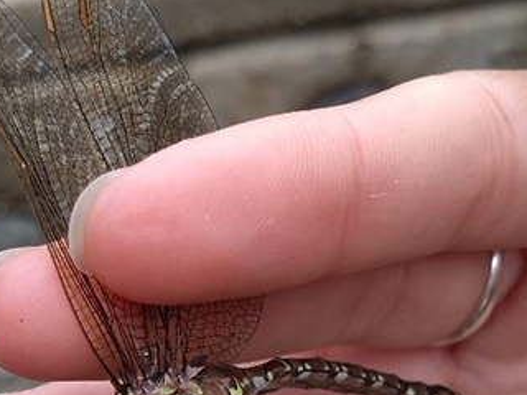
**What's the z-distance of the dragonfly at pixel (137, 346) from the camera?**
In camera coordinates, the dragonfly at pixel (137, 346) has a depth of 0.166m.

**How far does the silver ring at pixel (481, 306) lie from the point of view of this shot?**
Seen from the camera, the silver ring at pixel (481, 306) lies at a depth of 0.177m.

**If I drew a straight line from the dragonfly at pixel (137, 346) to the silver ring at pixel (481, 306), how long would it be?**
Between the dragonfly at pixel (137, 346) and the silver ring at pixel (481, 306), the distance is 0.039m.

**Do you think point (116, 5) or point (149, 262) is closer to the camera?**
Comparing point (116, 5) with point (149, 262), the nearer to the camera is point (149, 262).

**How far from the camera would you say point (43, 359) is?**
The estimated depth of point (43, 359) from the camera is 0.161m.

**From where this photo was taken, how far away is point (20, 267)?**
From where the picture was taken, point (20, 267) is about 0.160m away.

**Determine the distance from point (20, 267) to point (149, 262).**
From point (20, 267) to point (149, 262) it is 0.016m.

**Could you tell me how far apart point (43, 359) and point (116, 5) really are?**
Taking depth into account, point (43, 359) and point (116, 5) are 0.042m apart.

